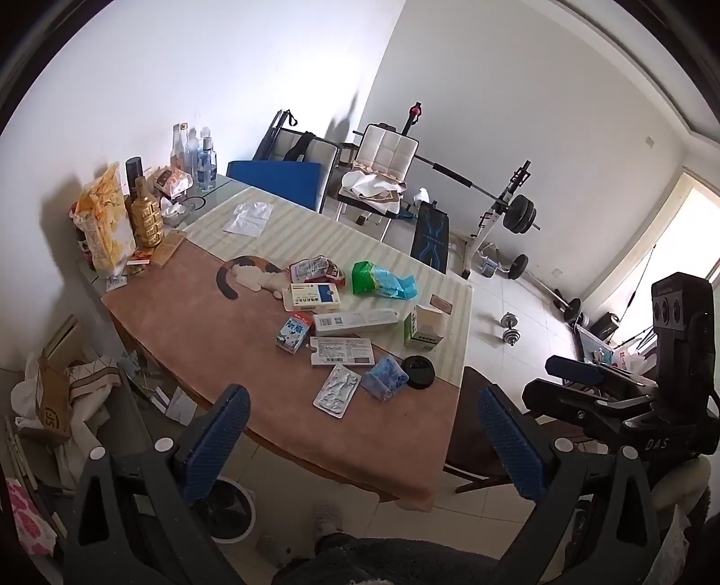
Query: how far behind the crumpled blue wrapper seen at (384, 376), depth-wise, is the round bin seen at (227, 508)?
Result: Approximately 13.2 cm
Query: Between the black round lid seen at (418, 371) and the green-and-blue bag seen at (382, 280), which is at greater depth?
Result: The green-and-blue bag
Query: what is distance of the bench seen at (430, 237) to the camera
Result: Approximately 203.5 cm
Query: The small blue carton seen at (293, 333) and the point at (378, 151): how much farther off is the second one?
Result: Approximately 117.0 cm
